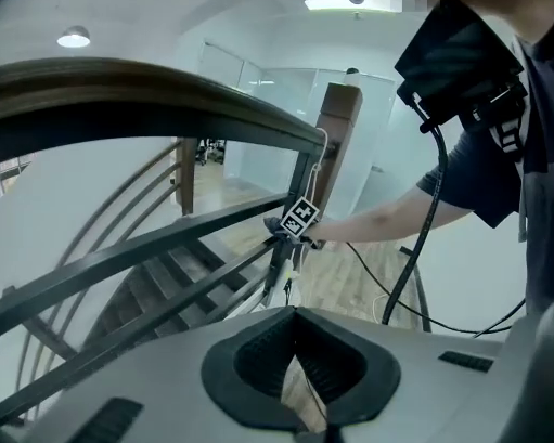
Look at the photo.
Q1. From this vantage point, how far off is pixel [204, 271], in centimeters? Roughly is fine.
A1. Pixel [204, 271] sits about 131 cm away.

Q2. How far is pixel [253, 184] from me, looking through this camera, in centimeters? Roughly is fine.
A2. Looks like 328 cm.

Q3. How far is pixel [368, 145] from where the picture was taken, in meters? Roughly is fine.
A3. Estimated at 1.99 m.

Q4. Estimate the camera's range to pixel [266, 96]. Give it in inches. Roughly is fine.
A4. That's 103 in.

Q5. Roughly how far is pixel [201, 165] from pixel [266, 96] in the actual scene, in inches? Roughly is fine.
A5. Roughly 88 in.

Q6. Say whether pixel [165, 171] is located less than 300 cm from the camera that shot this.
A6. Yes

